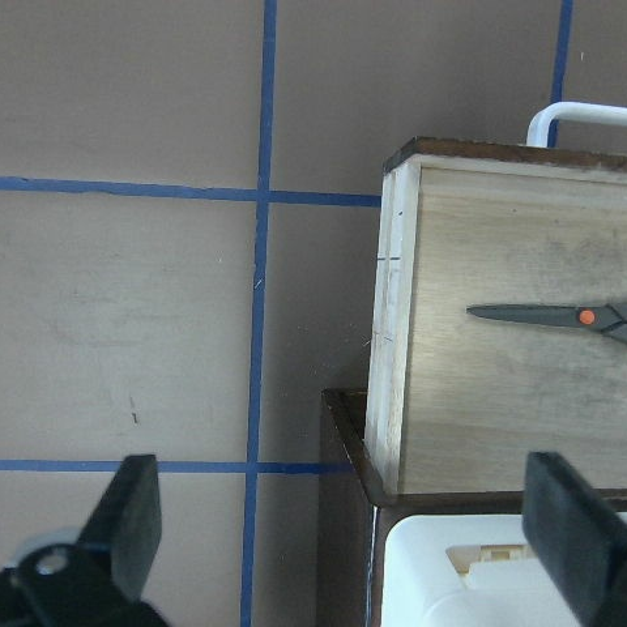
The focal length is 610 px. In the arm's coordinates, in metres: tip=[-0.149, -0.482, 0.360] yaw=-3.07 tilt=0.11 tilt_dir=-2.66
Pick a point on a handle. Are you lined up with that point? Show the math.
Handle: pixel (579, 111)
Going straight down, the gripper lands at: (279, 288)
Offset right in the picture: about 0.177 m
Offset up in the picture: about 0.121 m
Picture right, in the arm's axes = (cos(yaw), sin(yaw)) = (cos(-3.07), sin(-3.07)) = (-0.997, -0.072)
Picture up, in the arm's axes = (-sin(yaw), cos(yaw)) = (0.072, -0.997)
Move = offset right * picture right + offset up * picture up = 0.177 * (-0.997, -0.072) + 0.121 * (0.072, -0.997) = (-0.168, -0.133) m
Target = tip + move = (-0.149, -0.482) + (-0.168, -0.133) = (-0.317, -0.615) m
Length of the move = sqrt((-0.168)^2 + (-0.133)^2) = 0.214 m
Lined up (within 0.02 m)? 0.214 >= 0.02, so no
